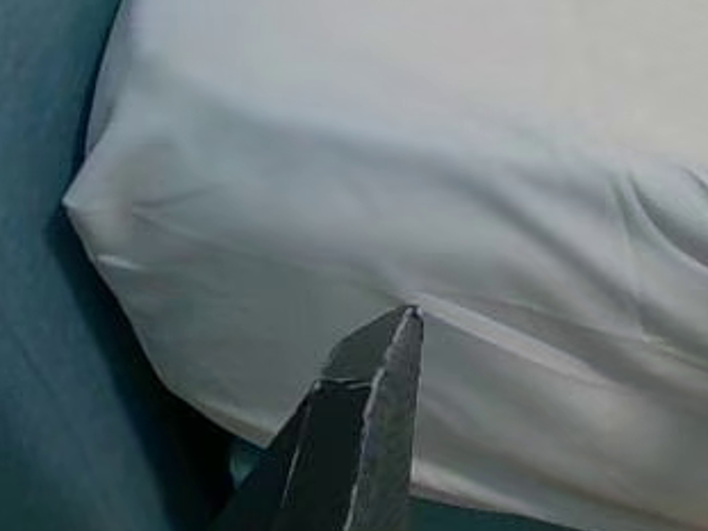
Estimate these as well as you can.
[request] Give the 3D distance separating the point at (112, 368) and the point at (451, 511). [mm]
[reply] approximately 145 millimeters
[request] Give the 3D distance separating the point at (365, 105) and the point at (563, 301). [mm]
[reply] approximately 88 millimeters
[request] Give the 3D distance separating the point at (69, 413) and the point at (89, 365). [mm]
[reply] approximately 18 millimeters
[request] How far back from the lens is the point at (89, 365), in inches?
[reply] approximately 13.8 inches
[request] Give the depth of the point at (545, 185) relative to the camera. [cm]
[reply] approximately 28.1 centimeters
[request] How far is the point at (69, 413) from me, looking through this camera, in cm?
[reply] approximately 34.7 centimeters
